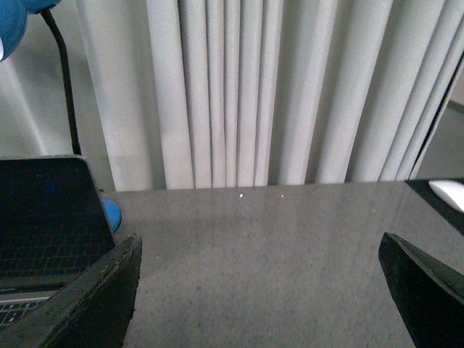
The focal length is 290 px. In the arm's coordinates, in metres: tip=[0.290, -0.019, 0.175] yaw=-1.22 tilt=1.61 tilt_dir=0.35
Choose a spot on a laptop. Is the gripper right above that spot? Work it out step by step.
Laptop: at (55, 248)
Spot straight below the gripper: below the image
Error right in the image: about -0.221 m
Error up in the image: about 0.182 m
Image right, in the arm's axes = (cos(yaw), sin(yaw)) = (cos(-1.22), sin(-1.22)) = (0.344, -0.939)
Image up, in the arm's axes = (-sin(yaw), cos(yaw)) = (0.939, 0.344)
Move = error right * image right + error up * image up = -0.221 * (0.344, -0.939) + 0.182 * (0.939, 0.344) = (0.095, 0.270) m
New position = tip + move = (0.290, -0.019) + (0.095, 0.270) = (0.385, 0.251) m
Length of the move = sqrt(0.095^2 + 0.270^2) = 0.286 m
Lined up (within 0.02 m)? 0.286 >= 0.02, so no
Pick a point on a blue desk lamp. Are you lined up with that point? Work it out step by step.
Blue desk lamp: at (15, 11)
Spot straight below the gripper: below the image
Error right in the image: about -0.238 m
Error up in the image: about 0.270 m
Image right, in the arm's axes = (cos(yaw), sin(yaw)) = (cos(-1.22), sin(-1.22)) = (0.344, -0.939)
Image up, in the arm's axes = (-sin(yaw), cos(yaw)) = (0.939, 0.344)
Move = error right * image right + error up * image up = -0.238 * (0.344, -0.939) + 0.270 * (0.939, 0.344) = (0.172, 0.316) m
New position = tip + move = (0.290, -0.019) + (0.172, 0.316) = (0.462, 0.297) m
Length of the move = sqrt(0.172^2 + 0.316^2) = 0.360 m
Lined up (within 0.02 m)? 0.360 >= 0.02, so no
